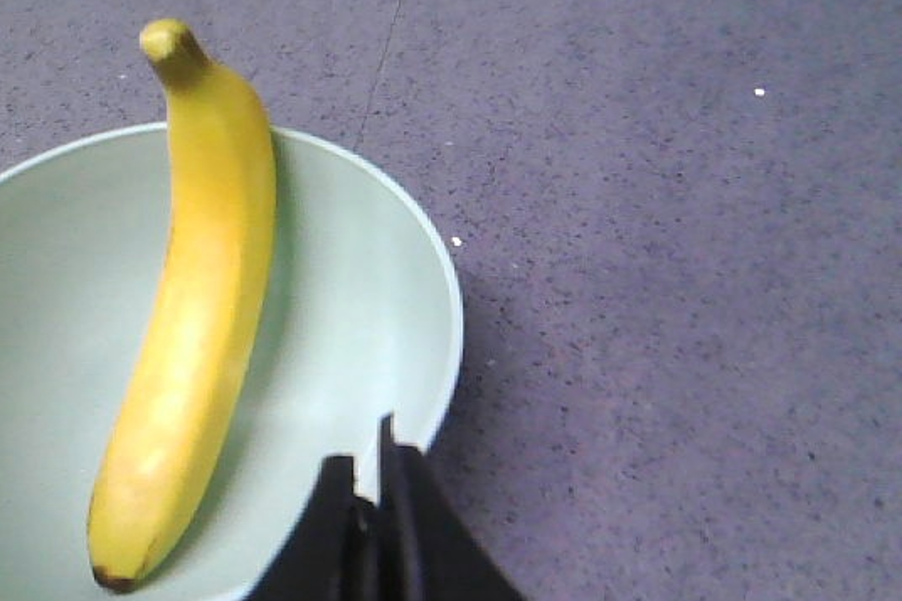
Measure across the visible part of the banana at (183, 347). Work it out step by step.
True span ≈ 17.2 cm
Edges: (160, 562), (215, 62)
Span in the image = √((215 − 160)² + (562 − 62)²) = 503 px
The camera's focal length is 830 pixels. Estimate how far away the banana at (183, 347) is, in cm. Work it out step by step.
Distance from the camera = focal length × true span / span in the image = 830 × 17.2 / 503 = 28.4 cm
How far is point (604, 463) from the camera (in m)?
0.33
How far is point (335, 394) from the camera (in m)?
0.34
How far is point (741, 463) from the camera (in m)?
0.33
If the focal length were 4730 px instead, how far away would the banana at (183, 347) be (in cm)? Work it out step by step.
Distance from the camera = focal length × true span / span in the image = 4730 × 17.2 / 503 = 161.7 cm
